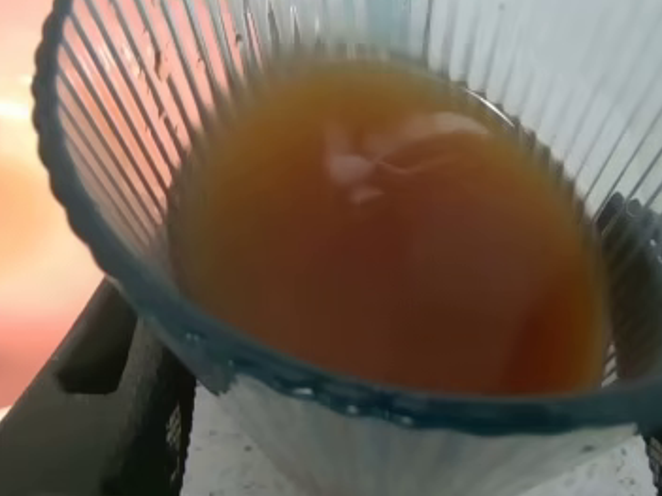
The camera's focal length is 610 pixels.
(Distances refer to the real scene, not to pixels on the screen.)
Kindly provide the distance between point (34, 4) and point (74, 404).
around 17.1cm
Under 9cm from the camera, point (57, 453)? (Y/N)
Y
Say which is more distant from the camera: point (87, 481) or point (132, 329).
point (132, 329)
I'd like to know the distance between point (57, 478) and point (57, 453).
around 0.4cm
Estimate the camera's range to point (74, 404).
around 7.7cm
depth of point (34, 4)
around 20.1cm
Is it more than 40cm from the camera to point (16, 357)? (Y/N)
N
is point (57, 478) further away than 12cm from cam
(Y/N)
N
